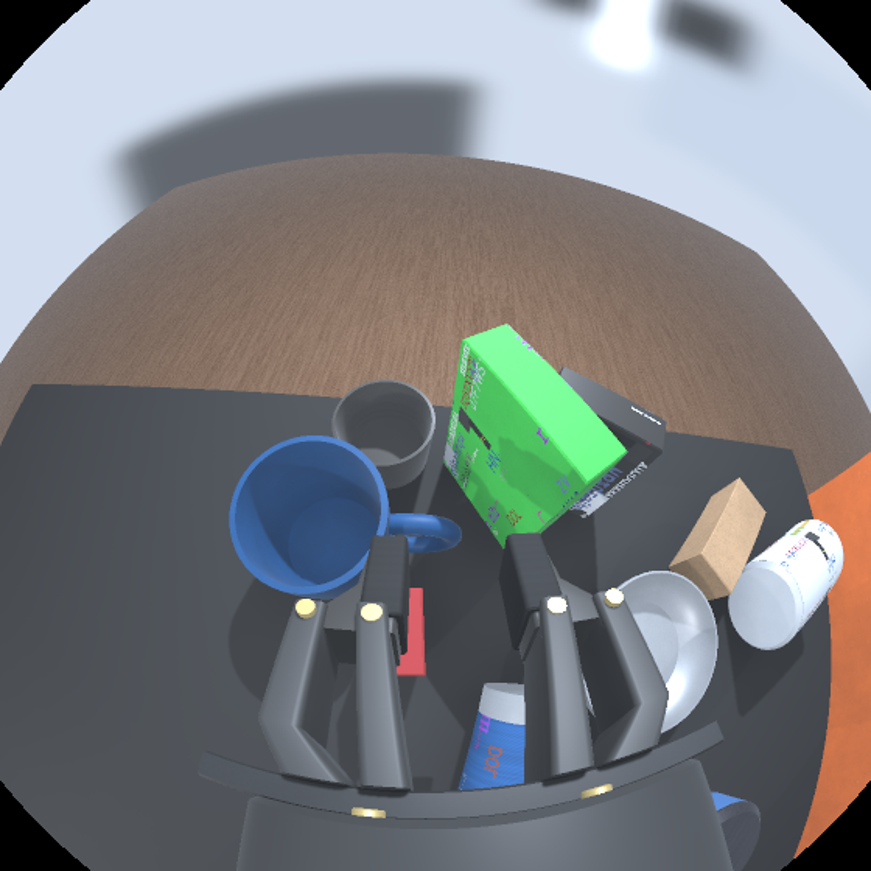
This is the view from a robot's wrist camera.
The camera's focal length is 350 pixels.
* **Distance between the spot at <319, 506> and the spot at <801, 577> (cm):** 33.7
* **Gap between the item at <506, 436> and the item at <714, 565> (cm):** 10.9
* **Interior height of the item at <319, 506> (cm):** 6.5
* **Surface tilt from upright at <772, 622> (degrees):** 0
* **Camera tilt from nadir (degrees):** 32
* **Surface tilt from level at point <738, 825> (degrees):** 0
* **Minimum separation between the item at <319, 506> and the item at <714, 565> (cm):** 16.2
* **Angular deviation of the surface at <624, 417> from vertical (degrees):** 89
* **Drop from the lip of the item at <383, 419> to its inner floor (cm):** 3.7
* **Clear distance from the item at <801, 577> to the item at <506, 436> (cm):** 16.6
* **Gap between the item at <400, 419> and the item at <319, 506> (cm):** 0.5
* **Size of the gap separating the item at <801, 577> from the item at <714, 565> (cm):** 0.5
